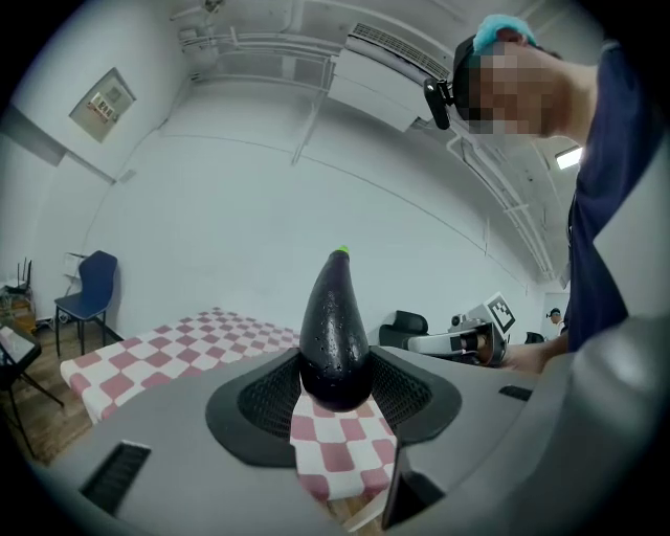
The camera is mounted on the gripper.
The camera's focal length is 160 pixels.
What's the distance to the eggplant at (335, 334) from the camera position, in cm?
9.6 centimeters
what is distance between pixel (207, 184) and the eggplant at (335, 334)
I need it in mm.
1555 millimeters
